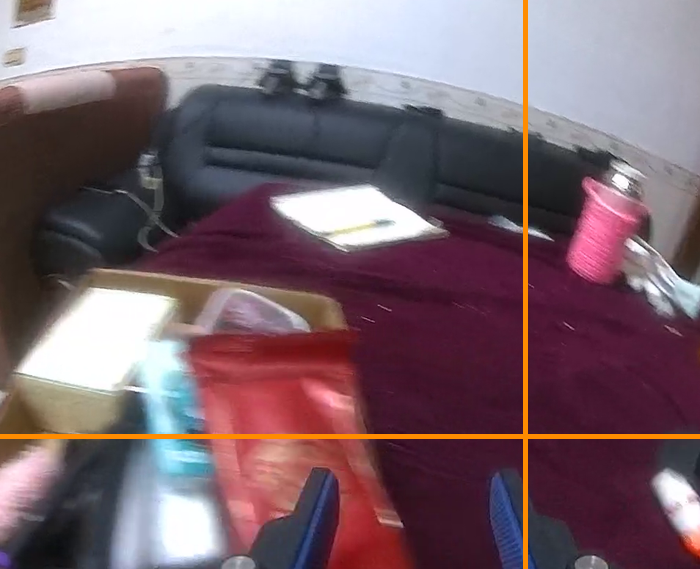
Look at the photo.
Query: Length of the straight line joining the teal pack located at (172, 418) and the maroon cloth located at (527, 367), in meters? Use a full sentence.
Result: The Euclidean distance from the teal pack located at (172, 418) to the maroon cloth located at (527, 367) measures 0.310 m.
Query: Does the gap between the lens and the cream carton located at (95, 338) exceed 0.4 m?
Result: No.
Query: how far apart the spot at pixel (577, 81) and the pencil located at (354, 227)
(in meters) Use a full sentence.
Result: From the spot at pixel (577, 81) to the pencil located at (354, 227) it is 1.473 m.
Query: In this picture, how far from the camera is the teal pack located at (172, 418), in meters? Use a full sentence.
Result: Along the camera's viewing axis, the teal pack located at (172, 418) is 0.189 m out.
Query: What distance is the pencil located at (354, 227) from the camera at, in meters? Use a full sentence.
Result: In camera coordinates, the pencil located at (354, 227) has a depth of 0.601 m.
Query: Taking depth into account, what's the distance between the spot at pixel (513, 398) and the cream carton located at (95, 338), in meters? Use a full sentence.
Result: The distance from the spot at pixel (513, 398) to the cream carton located at (95, 338) is 0.311 m.
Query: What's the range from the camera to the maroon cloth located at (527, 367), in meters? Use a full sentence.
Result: The camera sees the maroon cloth located at (527, 367) at a depth of 0.381 m.
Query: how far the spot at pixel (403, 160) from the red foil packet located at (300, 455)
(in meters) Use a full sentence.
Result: The real-world distance between the spot at pixel (403, 160) and the red foil packet located at (300, 455) is approximately 1.421 m.
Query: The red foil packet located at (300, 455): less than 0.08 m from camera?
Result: No.
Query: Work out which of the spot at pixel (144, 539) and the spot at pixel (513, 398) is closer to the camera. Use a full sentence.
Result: Of the two, the spot at pixel (144, 539) and the spot at pixel (513, 398), the one nearest the camera is the spot at pixel (144, 539).
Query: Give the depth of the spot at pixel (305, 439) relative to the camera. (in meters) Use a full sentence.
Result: Along the camera's viewing axis, the spot at pixel (305, 439) is 0.176 m out.
